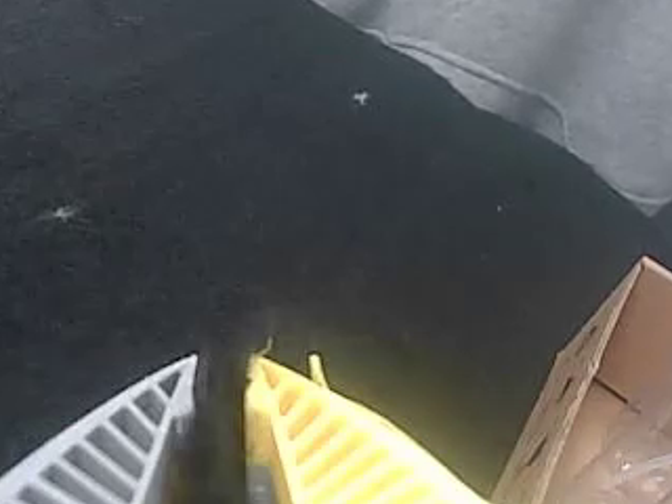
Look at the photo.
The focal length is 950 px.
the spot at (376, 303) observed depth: 32 centimeters.
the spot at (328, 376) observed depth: 29 centimeters.
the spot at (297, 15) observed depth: 43 centimeters.
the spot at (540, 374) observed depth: 33 centimeters.
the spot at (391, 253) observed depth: 34 centimeters.
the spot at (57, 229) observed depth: 28 centimeters.
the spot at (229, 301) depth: 29 centimeters.
